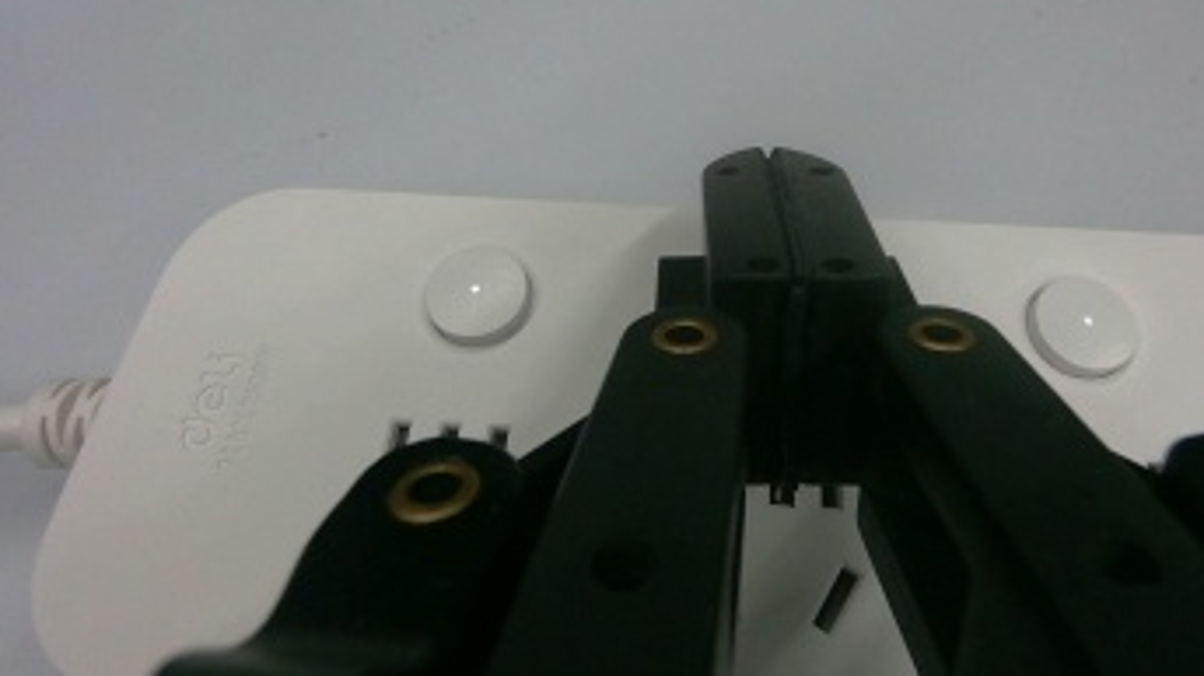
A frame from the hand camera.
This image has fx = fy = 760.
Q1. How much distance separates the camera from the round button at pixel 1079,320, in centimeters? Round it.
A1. 11 centimeters

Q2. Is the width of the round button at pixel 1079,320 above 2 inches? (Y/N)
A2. N

